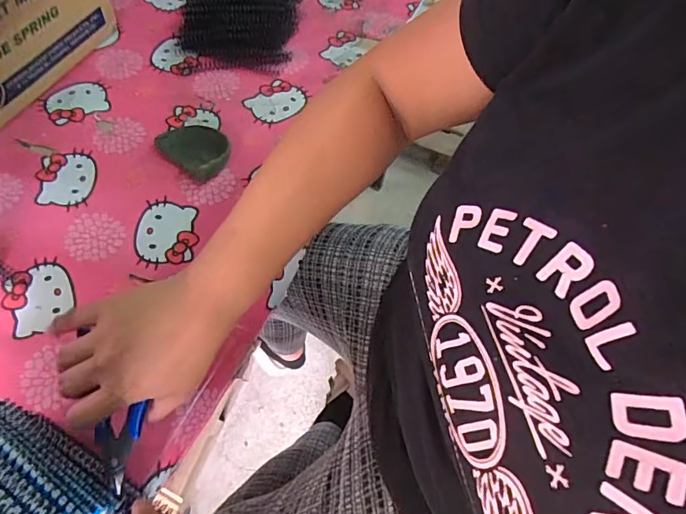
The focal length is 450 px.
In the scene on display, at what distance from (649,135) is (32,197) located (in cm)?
60.0

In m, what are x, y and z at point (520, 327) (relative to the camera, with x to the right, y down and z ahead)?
(0.086, 0.034, 0.232)

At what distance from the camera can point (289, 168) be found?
332 millimetres

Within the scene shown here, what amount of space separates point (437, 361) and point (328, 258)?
0.333m

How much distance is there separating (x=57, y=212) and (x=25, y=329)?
141 millimetres

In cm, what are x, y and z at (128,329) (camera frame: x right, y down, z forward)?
(-15.1, 5.0, 31.0)

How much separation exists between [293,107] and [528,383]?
0.501 meters

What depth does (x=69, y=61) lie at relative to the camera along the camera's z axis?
1.891ft

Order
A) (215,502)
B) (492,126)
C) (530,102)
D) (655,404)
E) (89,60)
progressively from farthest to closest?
1. (215,502)
2. (89,60)
3. (492,126)
4. (530,102)
5. (655,404)

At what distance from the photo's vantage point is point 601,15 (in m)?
0.198

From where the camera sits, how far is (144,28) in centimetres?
64.3

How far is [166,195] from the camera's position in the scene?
1.748ft

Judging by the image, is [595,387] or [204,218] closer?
[595,387]

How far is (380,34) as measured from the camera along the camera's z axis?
695 mm

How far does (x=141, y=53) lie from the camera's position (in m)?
0.624

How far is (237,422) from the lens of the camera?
1093 millimetres

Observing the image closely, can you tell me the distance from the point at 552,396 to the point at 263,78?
567mm

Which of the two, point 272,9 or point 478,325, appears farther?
point 272,9

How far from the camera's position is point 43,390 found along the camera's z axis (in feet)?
1.399

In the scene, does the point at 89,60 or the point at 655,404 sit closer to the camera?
the point at 655,404

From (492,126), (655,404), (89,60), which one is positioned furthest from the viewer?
(89,60)

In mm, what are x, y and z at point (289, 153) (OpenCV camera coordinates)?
(-42, -80, 337)

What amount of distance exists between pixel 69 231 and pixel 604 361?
0.526 m
